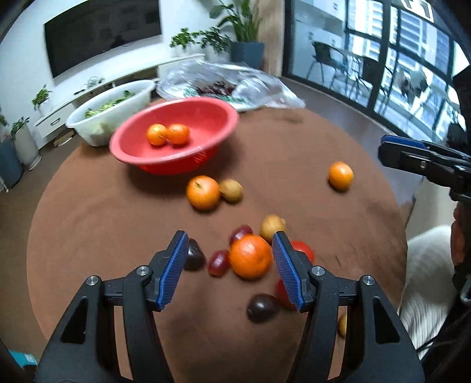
I need the width of the tan round fruit located at (231, 189). (in mm) Reply in plain English.
Side to side, the width of the tan round fruit located at (231, 189) is about 26 mm.
Could you work out the distance between the brown cloth located at (103, 216) and the tan round fruit located at (231, 189)? (in mm) Reply in plain English.
A straight line from the brown cloth located at (103, 216) to the tan round fruit located at (231, 189) would be 183 mm long.
